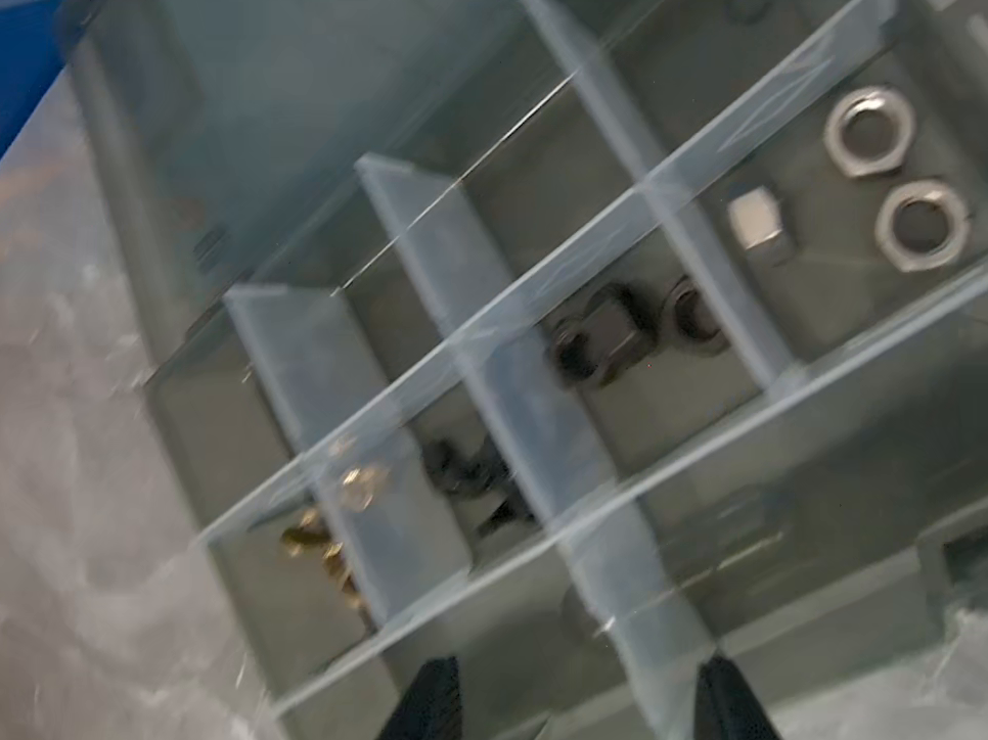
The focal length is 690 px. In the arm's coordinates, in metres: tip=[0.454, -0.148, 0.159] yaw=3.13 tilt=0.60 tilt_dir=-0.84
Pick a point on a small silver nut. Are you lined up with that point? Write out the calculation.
Small silver nut: pixel (874, 105)
Spot straight below the gripper: (756, 449)
Error right in the picture ≈ 0.035 m
Error up in the picture ≈ 0.101 m
Picture right, in the arm's axes = (cos(yaw), sin(yaw)) = (cos(3.13), sin(3.13)) = (-1.000, 0.012)
Picture up, in the arm's axes = (-sin(yaw), cos(yaw)) = (-0.012, -1.000)
Move = error right × picture right + error up × picture up = 0.035 × (-1.000, 0.012) + 0.101 × (-0.012, -1.000) = (-0.036, -0.101) m
Target = tip + move = (0.454, -0.148) + (-0.036, -0.101) = (0.418, -0.249) m
Length of the move = √((-0.036)² + (-0.101)²) = 0.107 m
Lined up (within 0.02 m)? 0.107 ≥ 0.02, so no
